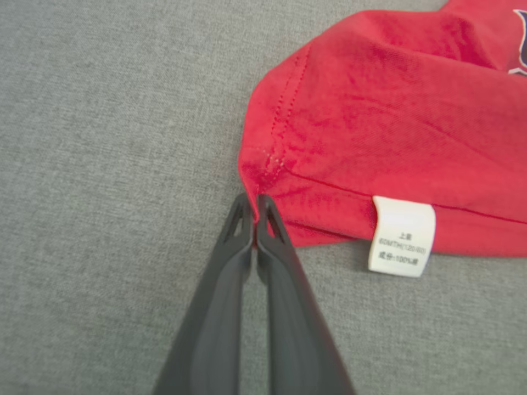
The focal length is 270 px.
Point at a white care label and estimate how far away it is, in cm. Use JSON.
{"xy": [403, 237], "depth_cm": 10.1}
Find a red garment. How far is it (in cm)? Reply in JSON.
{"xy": [425, 110], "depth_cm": 10.6}
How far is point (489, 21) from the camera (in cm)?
15.8
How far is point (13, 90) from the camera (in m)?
0.118
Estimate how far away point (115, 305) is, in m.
0.096
